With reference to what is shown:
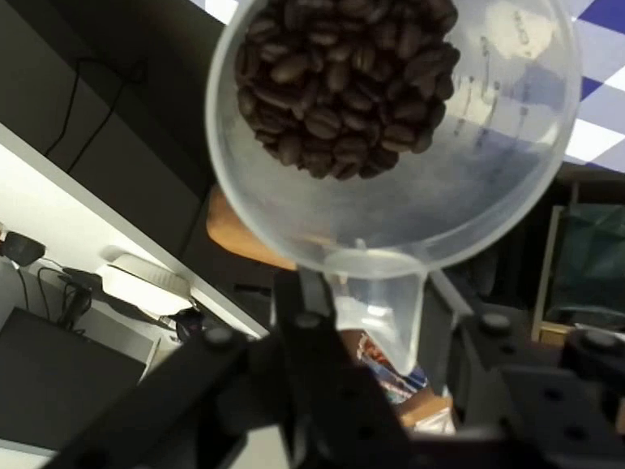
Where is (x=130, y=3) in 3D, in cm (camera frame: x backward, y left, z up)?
(-156.7, 49.5, 62.8)

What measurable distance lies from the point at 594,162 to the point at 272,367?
1.395 ft

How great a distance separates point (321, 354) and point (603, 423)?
0.047 meters

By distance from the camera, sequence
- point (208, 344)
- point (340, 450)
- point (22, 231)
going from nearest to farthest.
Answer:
point (340, 450) < point (208, 344) < point (22, 231)

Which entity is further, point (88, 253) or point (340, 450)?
point (88, 253)

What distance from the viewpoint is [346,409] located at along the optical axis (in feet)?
0.310

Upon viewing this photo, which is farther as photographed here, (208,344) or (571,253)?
(571,253)

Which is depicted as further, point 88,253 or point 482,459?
point 88,253

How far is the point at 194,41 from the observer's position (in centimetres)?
166.2

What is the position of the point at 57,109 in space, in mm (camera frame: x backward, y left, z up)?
(-1745, 777, 381)

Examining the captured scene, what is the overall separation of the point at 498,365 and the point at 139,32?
5.758 ft

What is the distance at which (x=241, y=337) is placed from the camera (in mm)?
119

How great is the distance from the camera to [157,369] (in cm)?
10.7

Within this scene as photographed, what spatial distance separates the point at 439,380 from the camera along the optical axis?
5.94 inches

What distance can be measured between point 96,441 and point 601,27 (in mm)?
362

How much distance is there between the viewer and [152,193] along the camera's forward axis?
210.1 centimetres

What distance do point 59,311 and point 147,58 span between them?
80.5 centimetres

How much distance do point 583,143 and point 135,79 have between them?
5.617 ft

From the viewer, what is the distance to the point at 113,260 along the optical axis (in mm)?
1278

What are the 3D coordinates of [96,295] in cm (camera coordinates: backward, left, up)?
(-164.6, 61.4, -17.5)

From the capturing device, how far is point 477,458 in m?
0.096

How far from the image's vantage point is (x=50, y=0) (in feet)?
5.337

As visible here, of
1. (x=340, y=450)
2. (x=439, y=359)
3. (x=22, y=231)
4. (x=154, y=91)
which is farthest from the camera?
(x=154, y=91)
